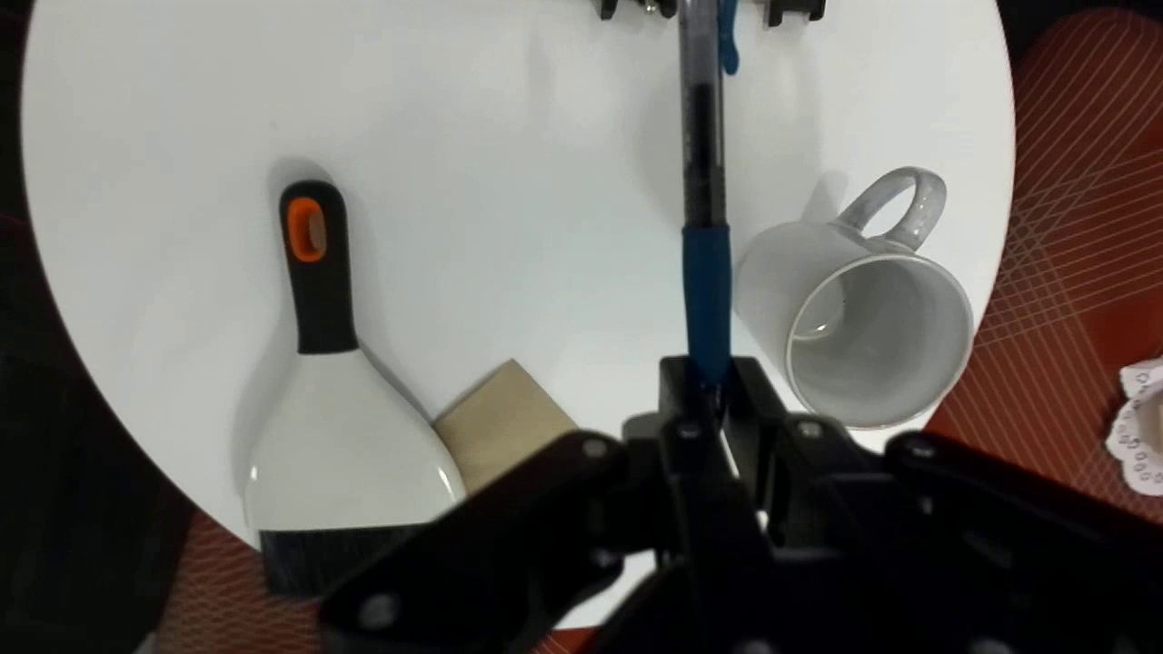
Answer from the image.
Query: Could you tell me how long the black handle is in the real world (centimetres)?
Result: It's 9.9 cm long.
